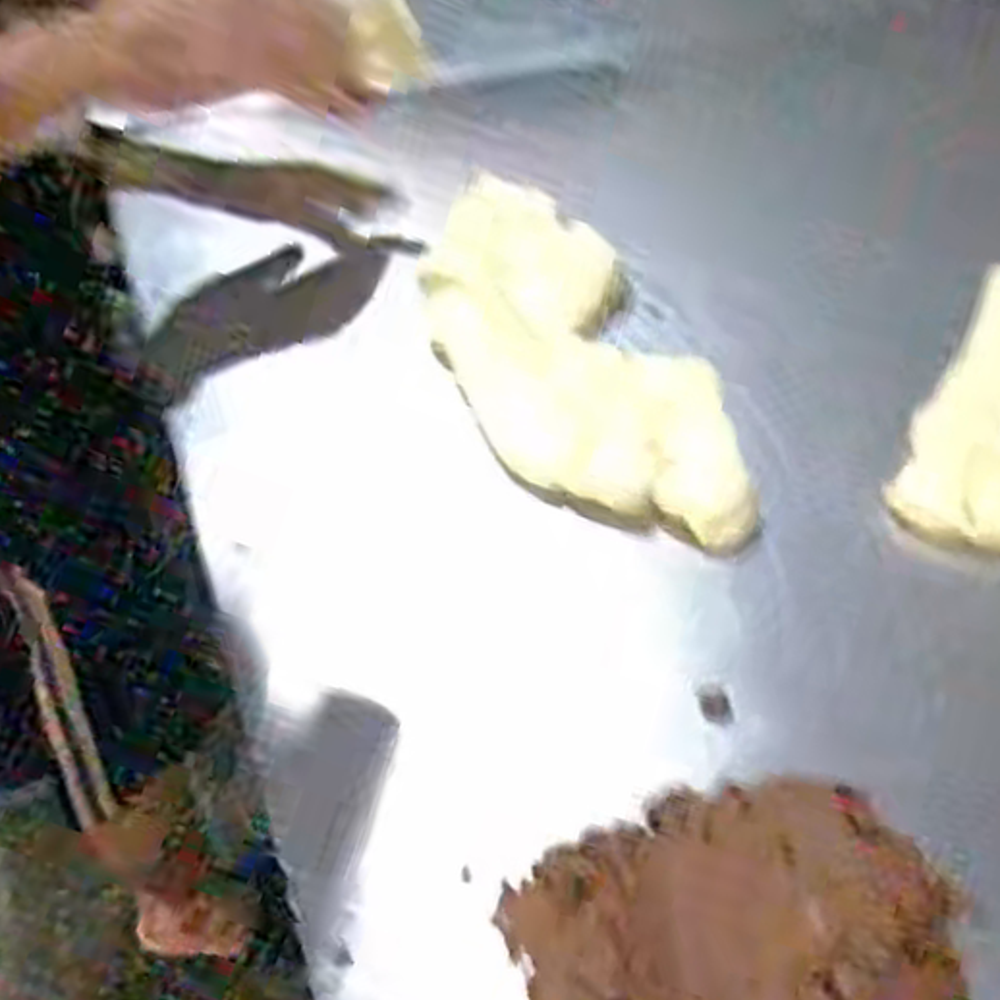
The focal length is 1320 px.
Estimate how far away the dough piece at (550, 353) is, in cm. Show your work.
Opposite edges: (455, 198), (745, 548)
Physical size ≈ 27.5 cm
Apparent size = √((745 − 455)² + (548 − 198)²) = 455 px
Depth = focal length × physical size / apparent size = 1320 × 27.5 / 455 = 79.8 cm
